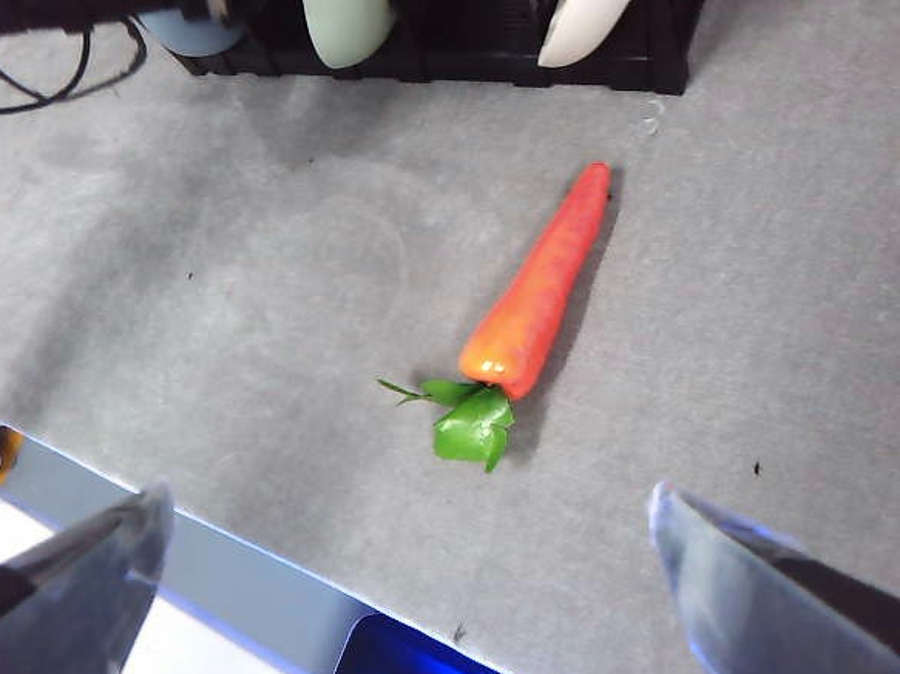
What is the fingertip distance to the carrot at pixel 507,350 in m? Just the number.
0.222
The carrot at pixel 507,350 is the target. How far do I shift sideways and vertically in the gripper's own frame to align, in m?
right 0.045 and down 0.046
